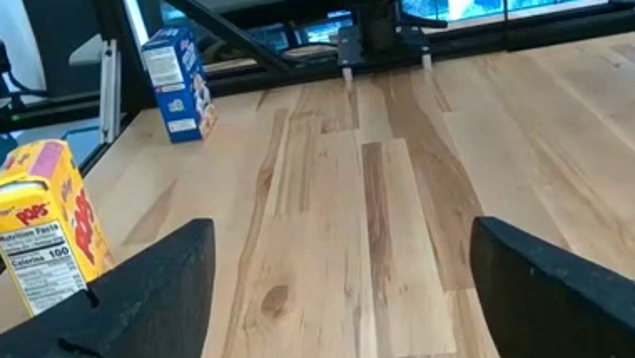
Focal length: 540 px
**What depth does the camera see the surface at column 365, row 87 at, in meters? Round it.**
0.70

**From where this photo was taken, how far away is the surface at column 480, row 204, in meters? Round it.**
0.43

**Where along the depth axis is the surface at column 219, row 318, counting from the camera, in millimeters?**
366

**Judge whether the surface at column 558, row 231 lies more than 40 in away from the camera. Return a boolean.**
false

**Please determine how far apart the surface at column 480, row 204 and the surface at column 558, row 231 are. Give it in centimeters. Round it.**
6

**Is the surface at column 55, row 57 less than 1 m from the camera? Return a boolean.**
false

